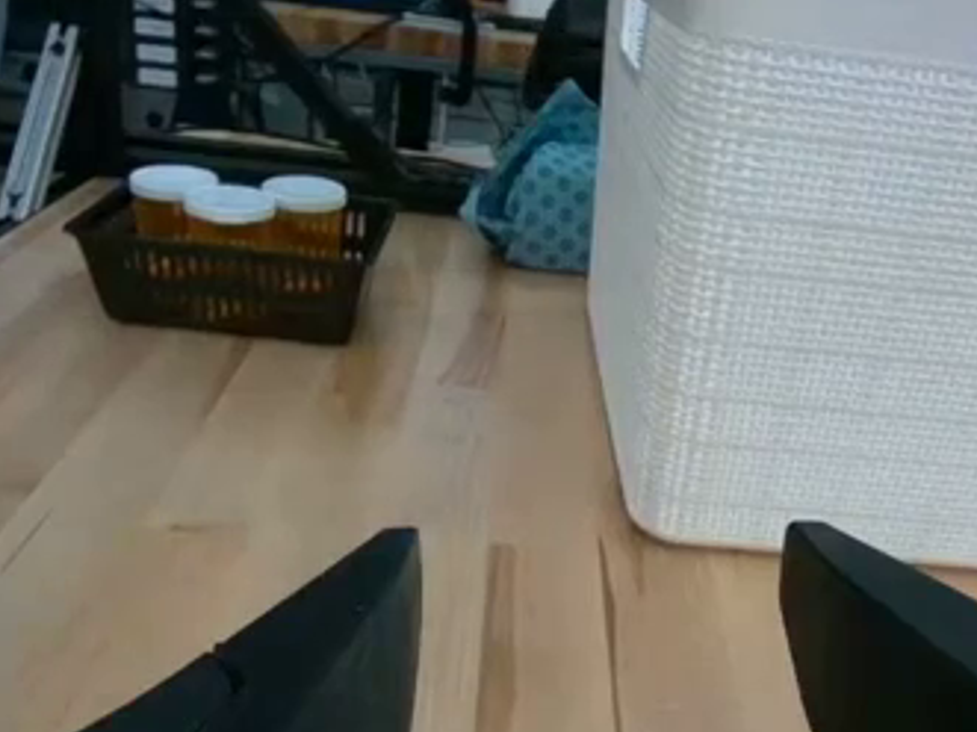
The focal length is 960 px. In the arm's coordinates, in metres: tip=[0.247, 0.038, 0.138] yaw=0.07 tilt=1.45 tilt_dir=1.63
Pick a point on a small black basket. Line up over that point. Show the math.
Small black basket: pixel (172, 284)
Where the gripper would land: below the image
Gap right in the image ~ -0.183 m
Gap up in the image ~ 0.374 m
Image right, in the arm's axes = (cos(yaw), sin(yaw)) = (cos(0.07), sin(0.07)) = (0.998, 0.070)
Image up, in the arm's axes = (-sin(yaw), cos(yaw)) = (-0.070, 0.998)
Move = gap right * image right + gap up * image up = -0.183 * (0.998, 0.070) + 0.374 * (-0.070, 0.998) = (-0.209, 0.360) m
New position = tip + move = (0.247, 0.038) + (-0.209, 0.360) = (0.038, 0.398) m
Distance to move = sqrt((-0.209)**2 + 0.360**2) = 0.416 m
Lined up to begin with (within 0.02 m)? 0.416 >= 0.02, so no
